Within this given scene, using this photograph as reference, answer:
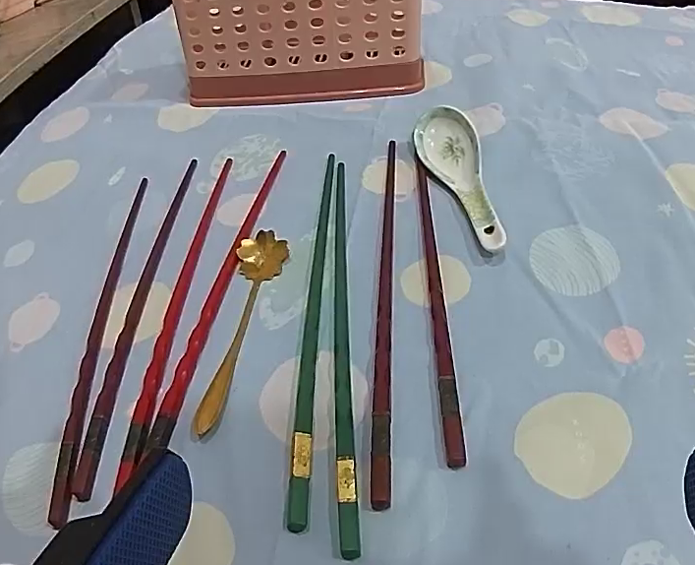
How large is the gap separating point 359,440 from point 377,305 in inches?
2.84

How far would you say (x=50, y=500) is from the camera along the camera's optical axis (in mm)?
233

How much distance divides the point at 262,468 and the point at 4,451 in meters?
0.14

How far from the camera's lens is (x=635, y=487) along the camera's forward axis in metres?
0.20

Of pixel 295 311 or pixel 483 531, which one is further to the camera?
pixel 295 311

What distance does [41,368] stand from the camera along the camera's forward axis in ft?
0.95

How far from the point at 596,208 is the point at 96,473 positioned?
0.944ft

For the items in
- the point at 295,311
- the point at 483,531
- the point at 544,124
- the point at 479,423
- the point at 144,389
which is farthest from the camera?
the point at 544,124

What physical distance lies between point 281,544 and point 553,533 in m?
0.10

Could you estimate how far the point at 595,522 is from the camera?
0.646 ft

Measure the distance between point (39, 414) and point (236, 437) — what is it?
0.11 meters

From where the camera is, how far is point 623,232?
0.984 feet

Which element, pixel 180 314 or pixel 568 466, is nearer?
pixel 568 466

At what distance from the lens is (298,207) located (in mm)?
352

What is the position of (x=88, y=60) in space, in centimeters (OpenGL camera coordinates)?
(-32.2, 26.3, -66.0)

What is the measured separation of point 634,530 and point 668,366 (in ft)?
0.27

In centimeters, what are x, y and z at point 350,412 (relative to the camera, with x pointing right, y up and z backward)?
(0.1, -5.3, -24.6)

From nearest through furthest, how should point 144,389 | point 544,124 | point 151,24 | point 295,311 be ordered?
point 144,389
point 295,311
point 544,124
point 151,24

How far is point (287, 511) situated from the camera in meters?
0.22

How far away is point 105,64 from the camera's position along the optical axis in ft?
1.87

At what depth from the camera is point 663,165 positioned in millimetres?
338

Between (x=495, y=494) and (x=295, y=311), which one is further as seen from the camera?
(x=295, y=311)

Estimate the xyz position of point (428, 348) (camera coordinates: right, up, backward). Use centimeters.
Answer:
(3.5, -2.9, -26.8)
